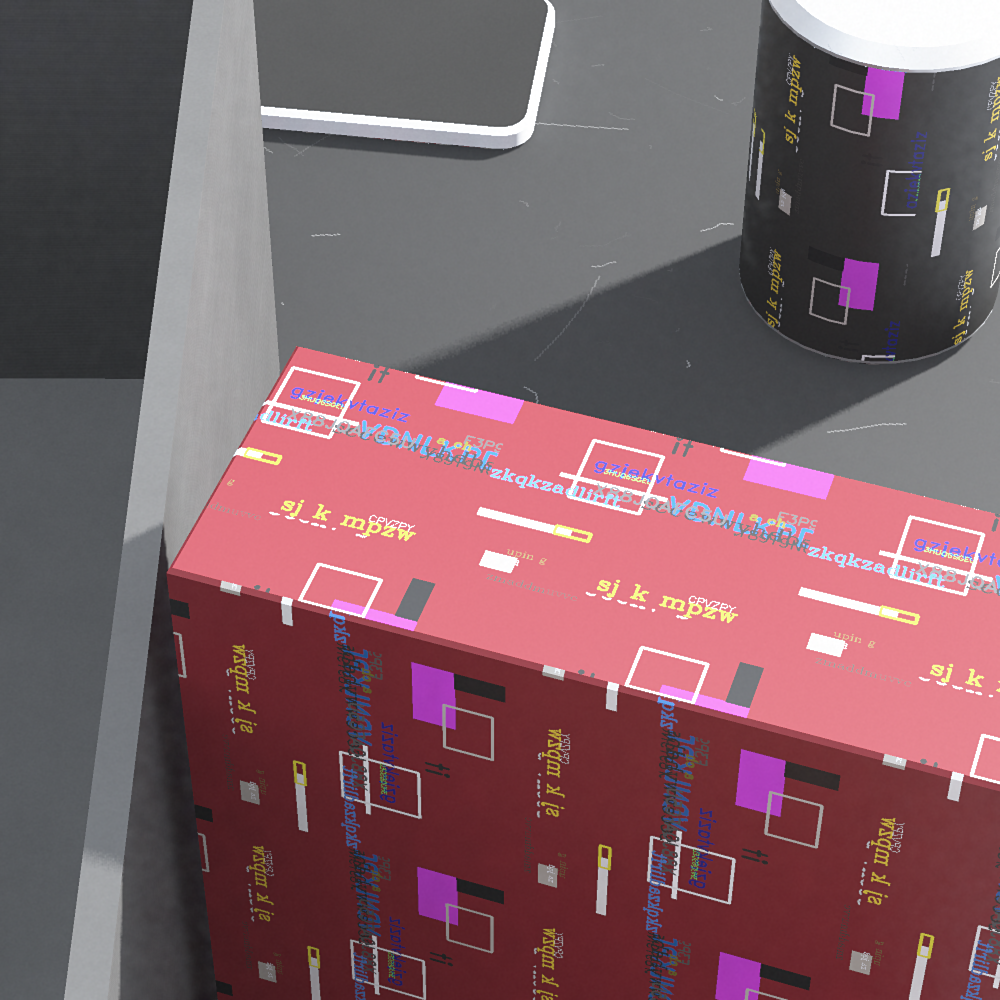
* **deeper of pixel <738, 916> and pixel <477, 63>:** pixel <477, 63>
* **camera range to pixel <541, 106>:** 87.1 cm
* **pixel <265, 984> camera distance:** 54.9 cm
* **depth reading for pixel <291, 889>:** 52.3 cm
* **pixel <20, 771> depth from viewpoint:** 68.6 cm
* **pixel <377, 547> camera depth:** 47.2 cm
* **distance pixel <377, 547> to pixel <738, 916>:** 8.9 cm
* **true distance pixel <265, 984> to pixel <477, 63>:** 39.8 cm
